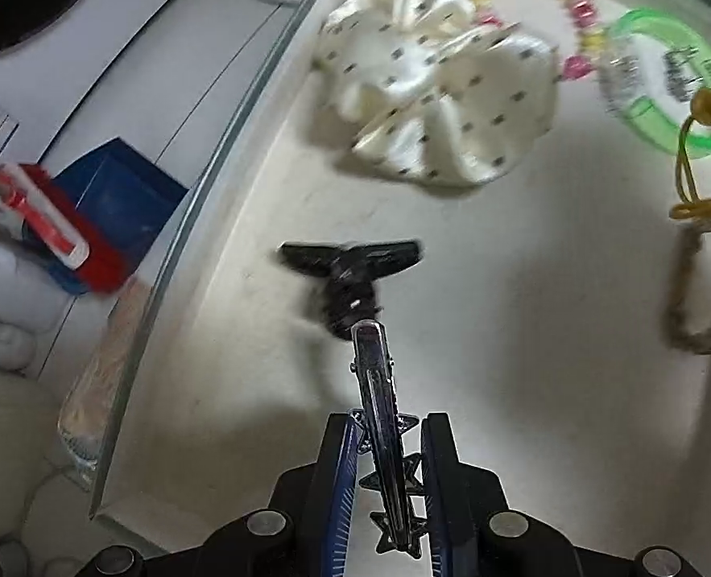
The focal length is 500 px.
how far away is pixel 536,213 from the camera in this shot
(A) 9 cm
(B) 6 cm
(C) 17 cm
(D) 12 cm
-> (C)
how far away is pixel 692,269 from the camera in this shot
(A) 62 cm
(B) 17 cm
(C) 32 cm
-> (B)
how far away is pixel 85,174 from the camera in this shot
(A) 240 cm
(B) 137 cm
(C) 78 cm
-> (C)
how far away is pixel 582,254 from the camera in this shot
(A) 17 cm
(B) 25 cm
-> (A)
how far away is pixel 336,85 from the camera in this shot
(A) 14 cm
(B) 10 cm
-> (A)
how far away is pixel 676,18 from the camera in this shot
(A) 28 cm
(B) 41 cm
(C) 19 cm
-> (C)
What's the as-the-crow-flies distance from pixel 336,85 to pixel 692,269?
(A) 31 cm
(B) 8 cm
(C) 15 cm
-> (C)
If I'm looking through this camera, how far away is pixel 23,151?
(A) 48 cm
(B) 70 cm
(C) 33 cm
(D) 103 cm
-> (B)
